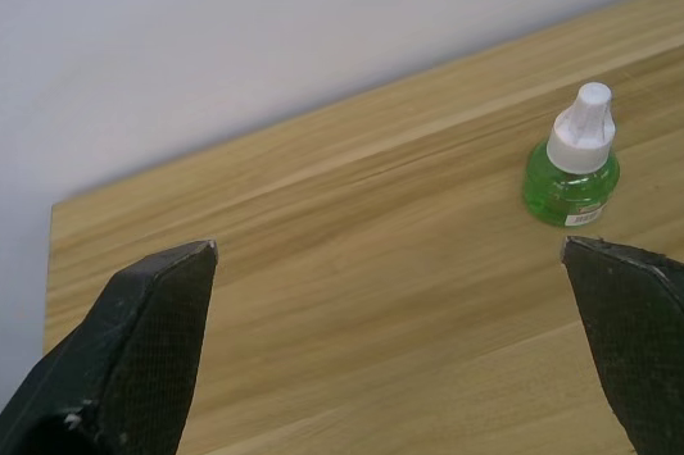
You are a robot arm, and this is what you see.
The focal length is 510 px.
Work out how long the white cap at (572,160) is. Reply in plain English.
That's around 4.5 centimeters.

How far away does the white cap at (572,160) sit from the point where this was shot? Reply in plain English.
The depth is 24.4 centimeters.

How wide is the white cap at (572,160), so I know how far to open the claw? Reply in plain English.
Somewhere near 2.7 centimeters.

